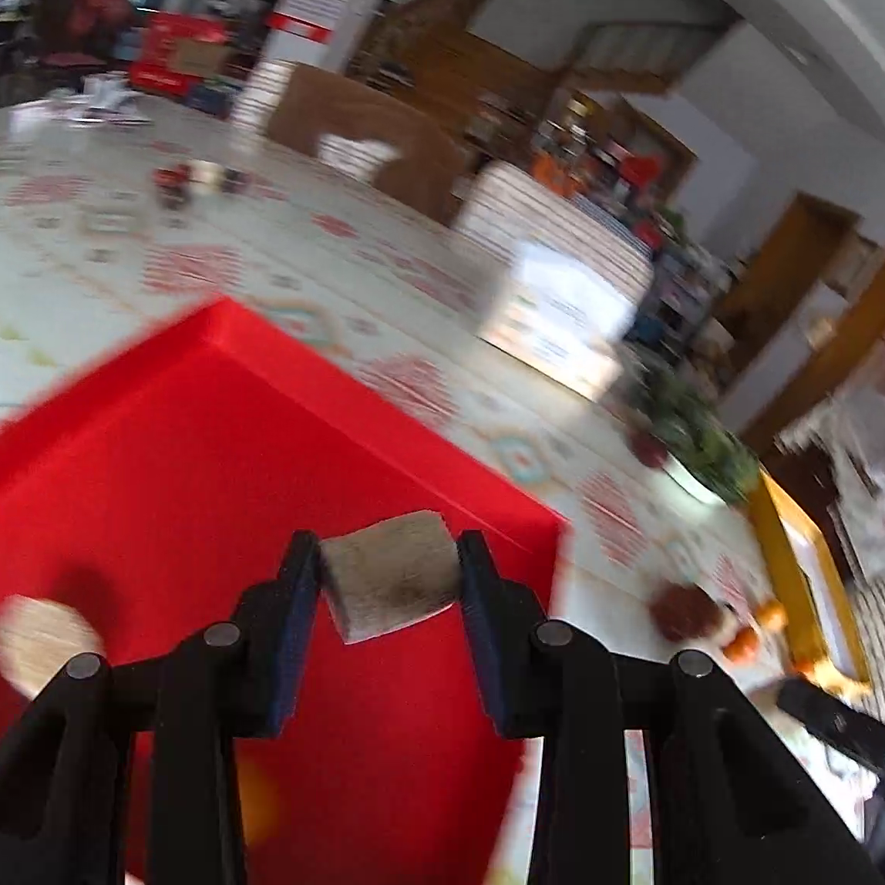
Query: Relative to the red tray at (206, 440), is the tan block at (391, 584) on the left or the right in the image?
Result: right
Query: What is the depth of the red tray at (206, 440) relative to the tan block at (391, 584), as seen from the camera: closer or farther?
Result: farther
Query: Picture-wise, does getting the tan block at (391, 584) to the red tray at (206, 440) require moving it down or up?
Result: up
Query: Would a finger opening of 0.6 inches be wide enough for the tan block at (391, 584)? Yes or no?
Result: No
